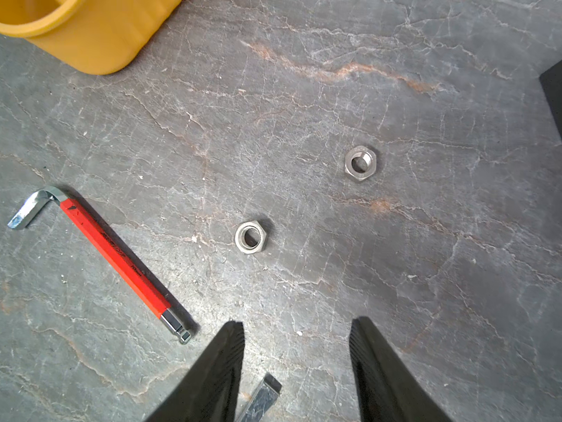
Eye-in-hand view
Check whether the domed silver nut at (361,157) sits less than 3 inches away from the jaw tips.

nope

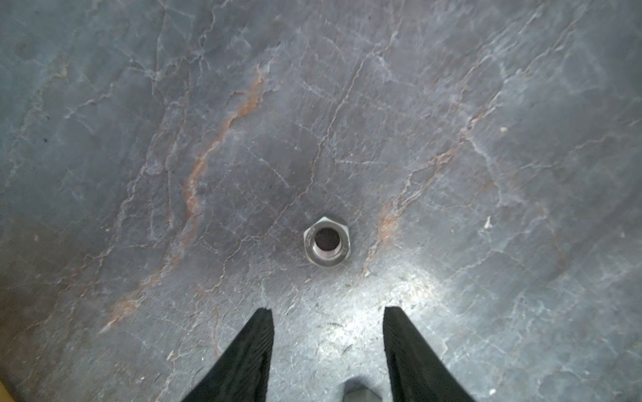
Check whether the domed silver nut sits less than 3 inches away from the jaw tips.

yep

